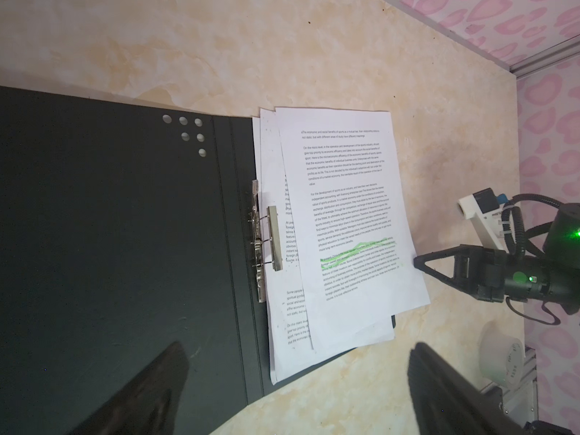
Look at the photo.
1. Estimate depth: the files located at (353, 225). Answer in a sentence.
The distance from the camera to the files located at (353, 225) is 358 mm.
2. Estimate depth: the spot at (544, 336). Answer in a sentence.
The distance from the camera to the spot at (544, 336) is 645 mm.
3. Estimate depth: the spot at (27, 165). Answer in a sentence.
The distance from the camera to the spot at (27, 165) is 199 mm.
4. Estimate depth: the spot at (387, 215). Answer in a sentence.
The distance from the camera to the spot at (387, 215) is 394 mm.
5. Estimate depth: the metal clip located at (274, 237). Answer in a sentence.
The distance from the camera to the metal clip located at (274, 237) is 275 mm.
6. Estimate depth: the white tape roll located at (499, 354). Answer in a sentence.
The distance from the camera to the white tape roll located at (499, 354) is 498 mm.
